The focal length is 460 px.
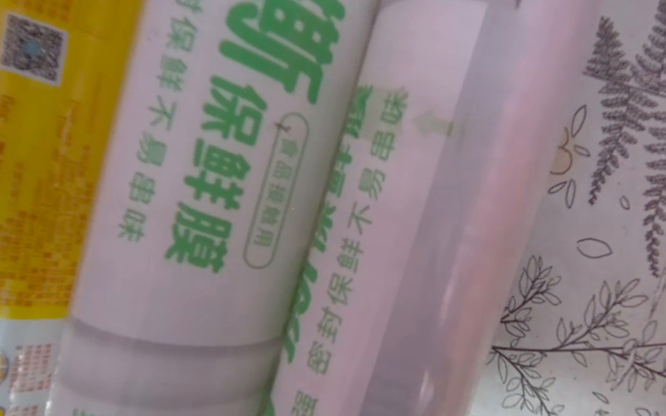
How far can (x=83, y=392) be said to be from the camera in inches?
4.26

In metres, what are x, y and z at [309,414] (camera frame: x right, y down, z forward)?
(-0.004, 0.040, 0.097)

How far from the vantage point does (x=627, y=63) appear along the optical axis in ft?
0.40

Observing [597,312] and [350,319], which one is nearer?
[350,319]

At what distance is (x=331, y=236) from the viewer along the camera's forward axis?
0.322 feet

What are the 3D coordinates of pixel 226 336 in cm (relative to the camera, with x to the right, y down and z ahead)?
(-2.1, 2.6, 10.5)

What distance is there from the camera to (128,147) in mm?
107

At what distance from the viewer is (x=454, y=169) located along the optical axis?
3.48 inches

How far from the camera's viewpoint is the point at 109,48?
0.12 m

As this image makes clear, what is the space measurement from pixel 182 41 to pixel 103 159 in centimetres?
3.5

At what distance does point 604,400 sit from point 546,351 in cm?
2.3

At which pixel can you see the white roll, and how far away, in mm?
[414, 259], 90 mm

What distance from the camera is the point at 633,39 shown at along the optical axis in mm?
120

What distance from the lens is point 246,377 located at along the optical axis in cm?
10.7

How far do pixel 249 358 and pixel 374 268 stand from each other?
0.115ft

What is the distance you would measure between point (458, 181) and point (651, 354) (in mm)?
89

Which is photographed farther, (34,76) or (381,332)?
(34,76)
